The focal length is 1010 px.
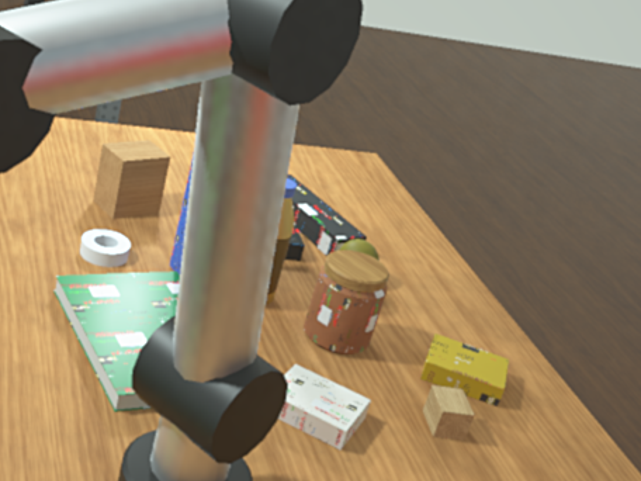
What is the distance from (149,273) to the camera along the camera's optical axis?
3.934 feet

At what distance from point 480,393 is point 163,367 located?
0.478 metres

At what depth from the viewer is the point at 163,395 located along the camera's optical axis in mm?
820

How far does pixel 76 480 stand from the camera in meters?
0.885

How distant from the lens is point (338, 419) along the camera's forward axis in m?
1.031

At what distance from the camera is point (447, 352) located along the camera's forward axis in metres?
1.209

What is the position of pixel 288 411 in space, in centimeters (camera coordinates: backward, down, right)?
(-103.8, 17.5, -3.2)

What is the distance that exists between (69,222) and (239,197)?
64.9cm

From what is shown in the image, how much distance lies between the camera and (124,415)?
984mm

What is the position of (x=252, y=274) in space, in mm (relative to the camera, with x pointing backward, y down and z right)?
(-756, 26, -51)

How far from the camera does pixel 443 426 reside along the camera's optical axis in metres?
1.089

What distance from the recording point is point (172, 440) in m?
0.842

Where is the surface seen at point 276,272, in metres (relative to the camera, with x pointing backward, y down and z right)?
(-1.231, 0.038, -0.054)

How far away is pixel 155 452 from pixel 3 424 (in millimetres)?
165

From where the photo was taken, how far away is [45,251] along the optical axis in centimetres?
122.4
